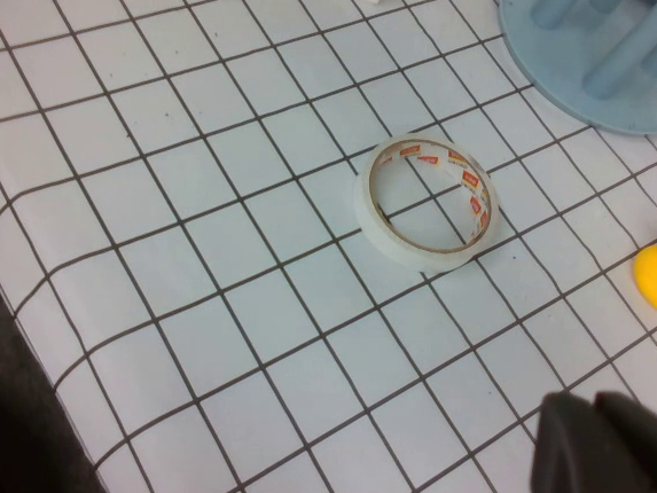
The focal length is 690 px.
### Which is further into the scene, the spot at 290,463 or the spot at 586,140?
The spot at 586,140 lies farther out.

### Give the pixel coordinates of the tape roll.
429,202

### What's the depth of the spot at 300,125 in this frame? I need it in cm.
It's about 43.2 centimeters away.

